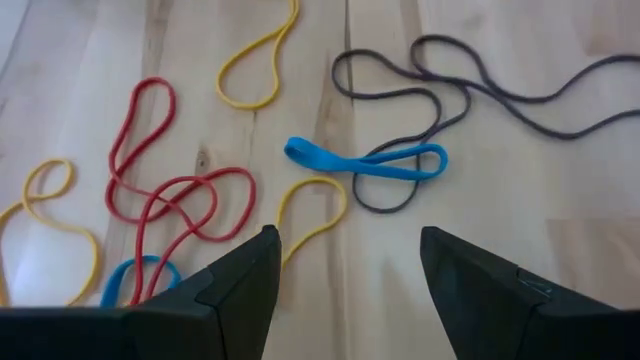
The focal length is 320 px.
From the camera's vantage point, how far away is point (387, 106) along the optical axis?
0.180 metres

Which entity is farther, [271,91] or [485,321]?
[271,91]

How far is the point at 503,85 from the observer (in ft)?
0.586

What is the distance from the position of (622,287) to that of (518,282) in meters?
0.118

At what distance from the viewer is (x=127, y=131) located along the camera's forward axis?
188 mm

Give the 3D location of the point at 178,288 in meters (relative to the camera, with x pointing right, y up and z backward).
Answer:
(-0.029, -0.021, -0.065)

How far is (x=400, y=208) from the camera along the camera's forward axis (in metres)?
0.159

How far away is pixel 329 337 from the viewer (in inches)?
5.60

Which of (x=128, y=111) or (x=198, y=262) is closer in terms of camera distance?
(x=198, y=262)

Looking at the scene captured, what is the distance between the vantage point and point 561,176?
0.158 meters

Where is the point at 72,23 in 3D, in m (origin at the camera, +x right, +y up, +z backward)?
(-0.174, 0.111, -0.223)

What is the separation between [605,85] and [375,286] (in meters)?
0.165

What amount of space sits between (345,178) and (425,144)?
0.143ft

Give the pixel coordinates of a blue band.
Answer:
(365, 163)

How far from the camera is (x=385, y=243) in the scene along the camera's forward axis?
15.4 cm

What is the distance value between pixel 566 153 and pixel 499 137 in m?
0.033

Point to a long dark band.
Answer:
(439, 90)

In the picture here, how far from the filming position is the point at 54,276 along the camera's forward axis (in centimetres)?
16.2

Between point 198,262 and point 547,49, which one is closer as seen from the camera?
point 198,262
